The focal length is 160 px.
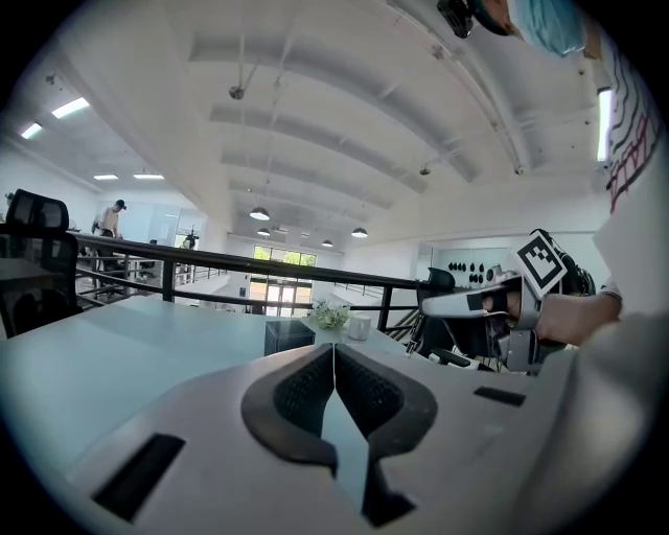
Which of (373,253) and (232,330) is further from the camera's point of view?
(373,253)

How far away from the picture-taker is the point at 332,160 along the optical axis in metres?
3.797

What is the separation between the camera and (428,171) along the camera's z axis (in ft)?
7.843

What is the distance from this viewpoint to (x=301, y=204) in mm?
5524

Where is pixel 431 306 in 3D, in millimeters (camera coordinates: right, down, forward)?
(122, 49, 179)

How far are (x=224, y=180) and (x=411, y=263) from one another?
7037mm

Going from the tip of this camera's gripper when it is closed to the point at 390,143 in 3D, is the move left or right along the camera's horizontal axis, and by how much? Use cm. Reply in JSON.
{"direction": "right", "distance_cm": 125.3}

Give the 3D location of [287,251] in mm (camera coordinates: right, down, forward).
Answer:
(-2088, -739, 6861)

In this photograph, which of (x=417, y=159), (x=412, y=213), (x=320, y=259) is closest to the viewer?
(x=417, y=159)

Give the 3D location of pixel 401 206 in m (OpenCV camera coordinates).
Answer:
(2.480, -2.276, 5.356)

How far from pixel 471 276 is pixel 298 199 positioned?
6.957 metres

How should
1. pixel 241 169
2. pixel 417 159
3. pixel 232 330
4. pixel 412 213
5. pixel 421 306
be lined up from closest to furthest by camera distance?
pixel 421 306 < pixel 232 330 < pixel 417 159 < pixel 241 169 < pixel 412 213

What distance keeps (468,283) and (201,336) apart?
6924 mm

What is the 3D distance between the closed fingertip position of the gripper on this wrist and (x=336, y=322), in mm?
611

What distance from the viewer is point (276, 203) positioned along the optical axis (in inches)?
228.60

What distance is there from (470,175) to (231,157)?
6506 millimetres

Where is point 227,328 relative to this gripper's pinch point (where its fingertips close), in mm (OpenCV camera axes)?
(-413, 177, 397)

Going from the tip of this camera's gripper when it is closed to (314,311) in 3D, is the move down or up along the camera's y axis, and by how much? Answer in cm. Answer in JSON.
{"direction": "down", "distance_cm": 15.7}

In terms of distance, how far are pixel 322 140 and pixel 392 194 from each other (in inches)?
120.77

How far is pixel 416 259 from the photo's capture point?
17.181 ft

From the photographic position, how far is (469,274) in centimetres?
473.2

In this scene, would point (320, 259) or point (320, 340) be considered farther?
point (320, 259)

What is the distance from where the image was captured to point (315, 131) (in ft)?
9.407

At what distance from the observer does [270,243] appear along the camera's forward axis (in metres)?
6.524

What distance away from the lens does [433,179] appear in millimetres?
3721

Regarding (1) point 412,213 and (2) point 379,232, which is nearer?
(1) point 412,213

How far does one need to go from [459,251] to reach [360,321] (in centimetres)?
639.3
